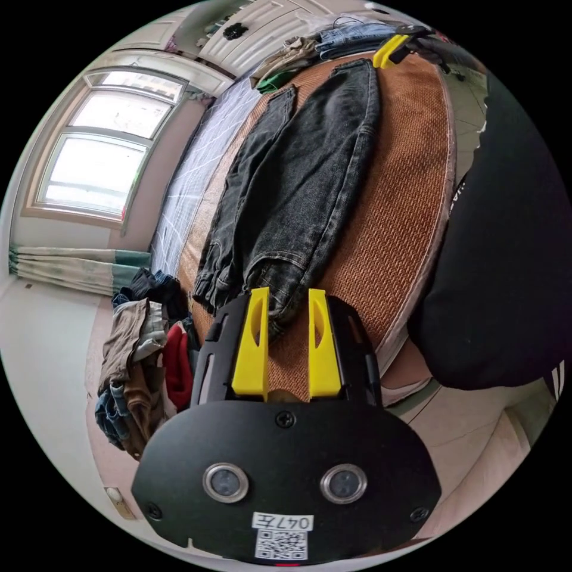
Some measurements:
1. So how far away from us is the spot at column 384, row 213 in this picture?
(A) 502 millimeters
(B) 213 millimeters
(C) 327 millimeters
C
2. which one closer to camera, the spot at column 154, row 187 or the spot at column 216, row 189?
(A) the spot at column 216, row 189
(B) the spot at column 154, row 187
A
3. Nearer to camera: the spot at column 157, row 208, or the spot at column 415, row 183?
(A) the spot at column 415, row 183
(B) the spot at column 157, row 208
A
